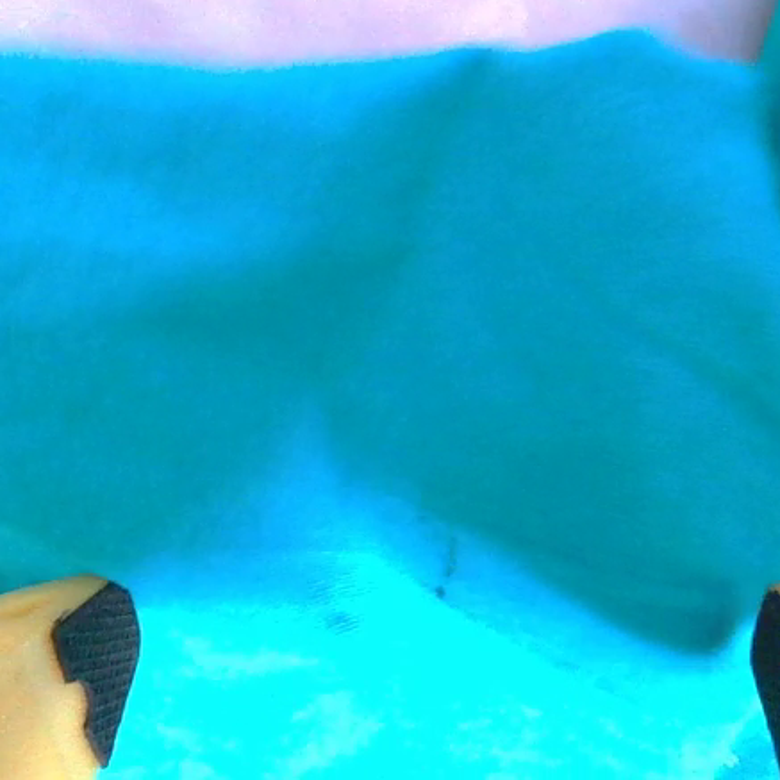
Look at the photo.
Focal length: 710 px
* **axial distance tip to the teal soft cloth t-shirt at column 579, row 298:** 2.3 centimeters
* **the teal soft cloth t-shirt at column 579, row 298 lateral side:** right
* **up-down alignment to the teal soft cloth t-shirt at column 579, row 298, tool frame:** 3.6 centimeters up
